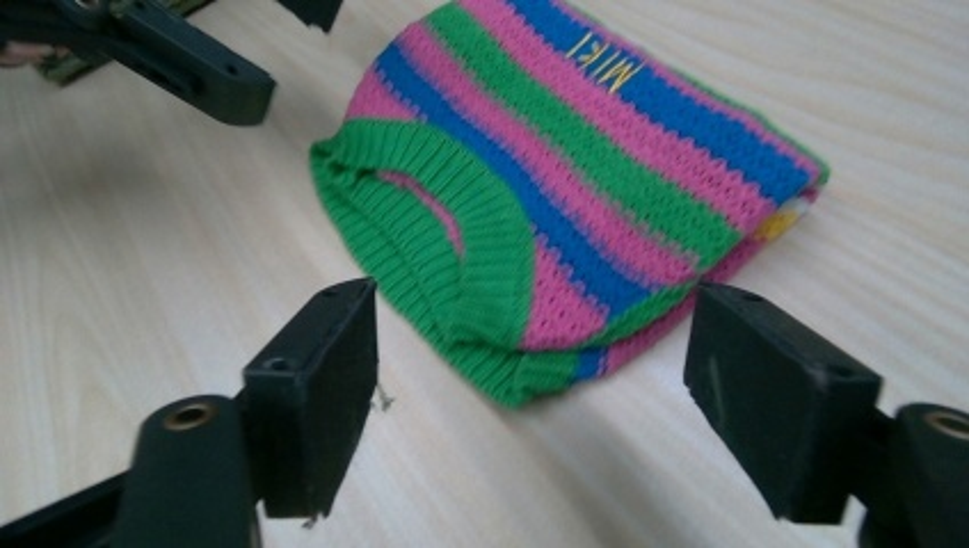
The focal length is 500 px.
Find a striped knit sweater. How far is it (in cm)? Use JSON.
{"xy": [549, 183], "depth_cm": 17.2}
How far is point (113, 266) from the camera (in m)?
0.216
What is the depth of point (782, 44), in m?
0.204
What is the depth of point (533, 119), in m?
0.186
